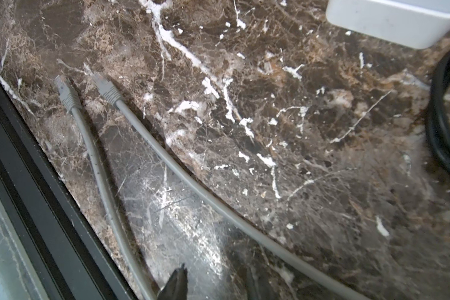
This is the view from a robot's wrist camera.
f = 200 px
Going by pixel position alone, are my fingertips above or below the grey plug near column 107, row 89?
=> below
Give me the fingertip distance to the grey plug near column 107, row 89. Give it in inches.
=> 6.1 inches
